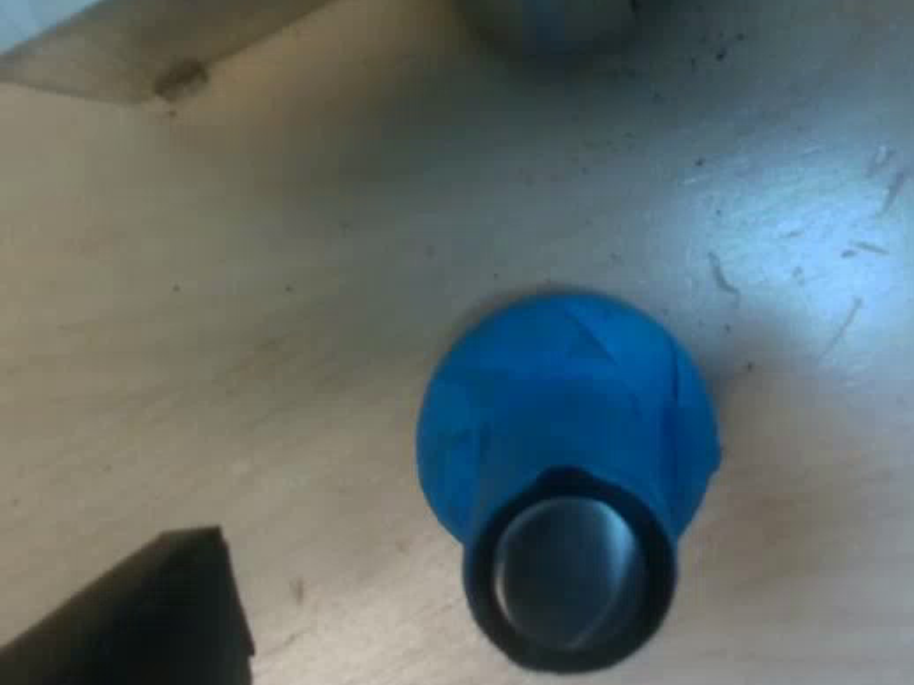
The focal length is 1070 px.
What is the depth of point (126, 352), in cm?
18.6
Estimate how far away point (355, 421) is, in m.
0.19
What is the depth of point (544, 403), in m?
0.15
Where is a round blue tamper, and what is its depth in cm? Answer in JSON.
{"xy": [570, 454], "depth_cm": 12.5}
